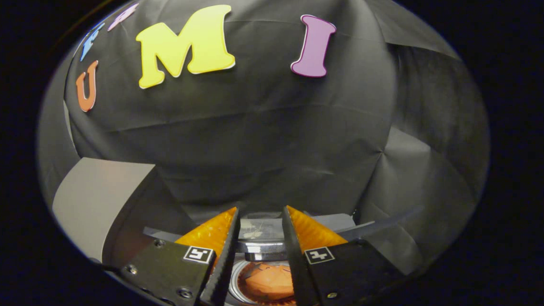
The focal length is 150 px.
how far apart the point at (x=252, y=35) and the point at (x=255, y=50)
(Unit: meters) 0.06
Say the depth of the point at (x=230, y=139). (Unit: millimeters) 534
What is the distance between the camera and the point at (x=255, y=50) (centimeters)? 34
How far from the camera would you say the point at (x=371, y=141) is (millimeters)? 516
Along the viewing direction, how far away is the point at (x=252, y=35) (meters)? 0.31
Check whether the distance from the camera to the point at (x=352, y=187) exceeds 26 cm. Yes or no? yes
